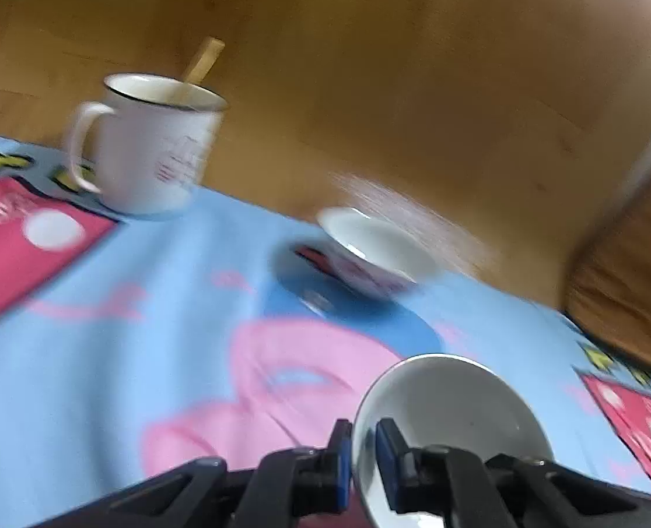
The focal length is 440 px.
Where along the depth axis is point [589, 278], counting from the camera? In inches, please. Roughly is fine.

18

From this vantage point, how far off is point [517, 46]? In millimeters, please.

345

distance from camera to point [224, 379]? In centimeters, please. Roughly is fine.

20

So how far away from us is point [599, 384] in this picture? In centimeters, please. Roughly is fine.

34

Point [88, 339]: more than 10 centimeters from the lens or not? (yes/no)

yes

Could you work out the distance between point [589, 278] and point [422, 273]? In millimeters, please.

295

